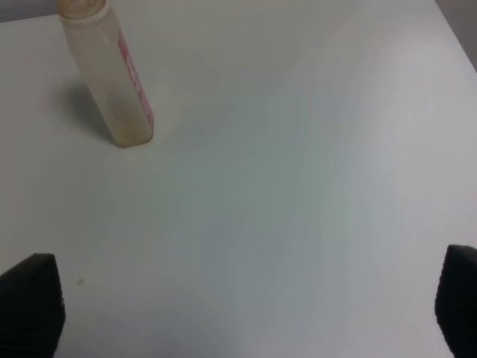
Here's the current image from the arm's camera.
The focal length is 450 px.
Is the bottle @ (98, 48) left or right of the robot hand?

Left

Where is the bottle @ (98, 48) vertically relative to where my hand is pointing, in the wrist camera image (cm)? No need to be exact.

Up: 4 cm

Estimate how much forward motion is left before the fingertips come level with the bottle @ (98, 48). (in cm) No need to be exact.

25 cm

